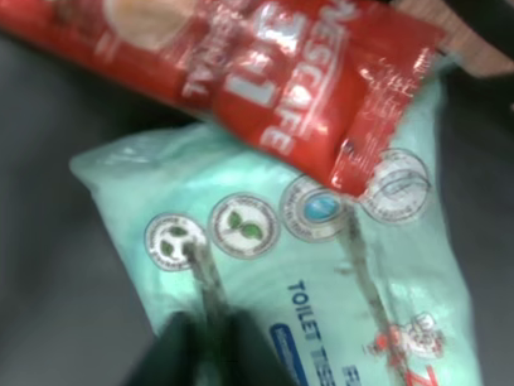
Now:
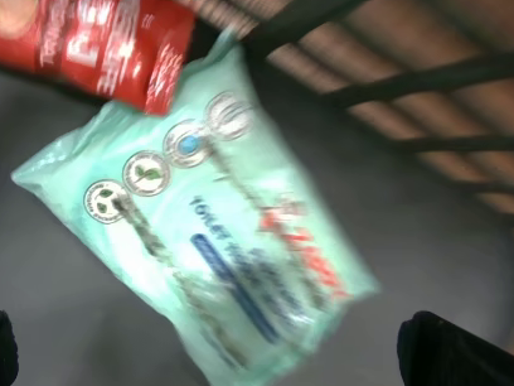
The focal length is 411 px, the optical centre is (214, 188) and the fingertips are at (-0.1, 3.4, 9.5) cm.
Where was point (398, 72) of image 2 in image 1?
out of view
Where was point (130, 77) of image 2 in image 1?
[315, 132]
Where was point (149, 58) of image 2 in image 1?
[349, 109]
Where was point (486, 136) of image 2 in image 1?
out of view
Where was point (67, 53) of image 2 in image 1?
[227, 83]
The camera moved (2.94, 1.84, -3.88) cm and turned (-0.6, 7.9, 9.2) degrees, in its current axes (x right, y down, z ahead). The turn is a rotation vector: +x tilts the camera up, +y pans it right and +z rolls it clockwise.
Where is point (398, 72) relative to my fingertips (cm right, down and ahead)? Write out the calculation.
Match in image 1: out of view, so can't triangulate
Depth by eye ≈ 10.7 cm
Right of the camera = (x − centre x) × depth ÷ focal length = (398 − 214) × 10.7 ÷ 411 = 4.8 cm
Down from the camera = (y − centre y) × depth ÷ focal length = (72 − 188) × 10.7 ÷ 411 = -3.0 cm
Offset = (right, down, depth) − fingertips = (4.8, -3.0, 10.7) − (-0.1, 3.4, 9.5) = (4.9, -6.4, 1.2) cm
Between the fingers? no
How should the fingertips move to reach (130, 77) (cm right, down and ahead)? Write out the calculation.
Match in image 1: (315, 132)
Lens distortion: small
With the camera's turn undone = (315, 132) rotated by (0.6, -7.9, -9.2) degrees = (247, 118)
Disparity in x = 247 − 130 = 117 px
Pixels from centre = 247 − 214 = 33 px
Depth = (focal length × move right − pixels from centre × move ahead) ÷ disparity = (411 × 2.94 − 33 × (-3.88)) ÷ 117 = (1208.34 − (-128.04)) ÷ 117 = 1336.38 ÷ 117 = 11.4 cm
Right of the camera = (x − centre x) × depth ÷ focal length = (130 − 214) × 11.4 ÷ 411 = -2.3 cm
Down from the camera = (y − centre y) × depth ÷ focal length = (77 − 188) × 11.4 ÷ 411 = -3.1 cm
Offset = (right, down, depth) − fingertips = (-2.3, -3.1, 11.4) − (-0.1, 3.4, 9.5) = (-2.2, -6.5, 1.9) cm
Between the fingers? no
